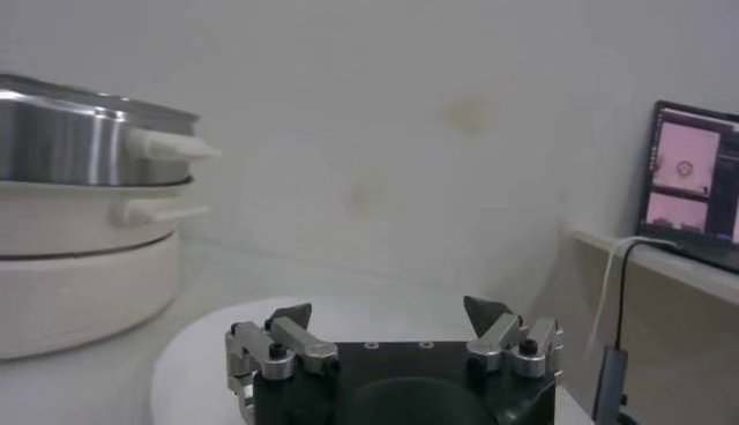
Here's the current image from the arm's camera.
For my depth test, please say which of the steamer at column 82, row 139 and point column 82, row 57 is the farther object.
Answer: point column 82, row 57
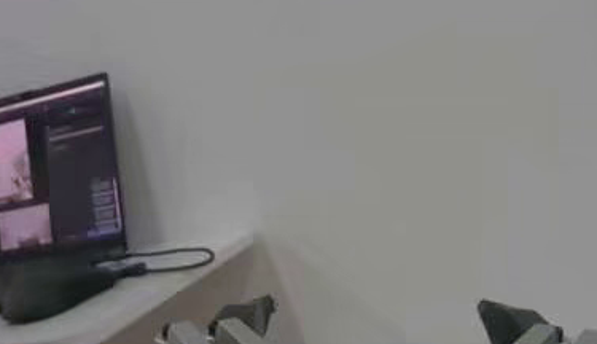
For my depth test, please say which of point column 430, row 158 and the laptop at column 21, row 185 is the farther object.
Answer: the laptop at column 21, row 185
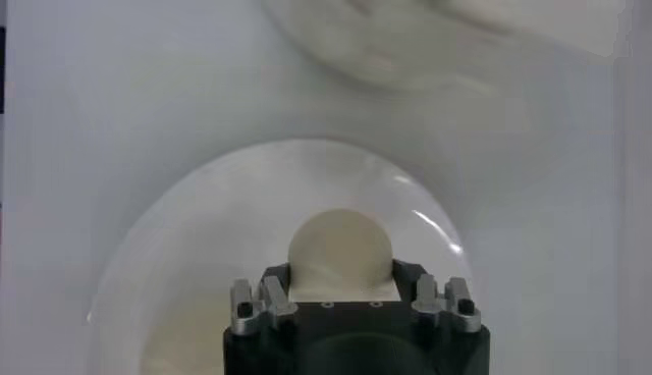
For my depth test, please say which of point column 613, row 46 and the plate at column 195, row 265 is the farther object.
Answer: point column 613, row 46
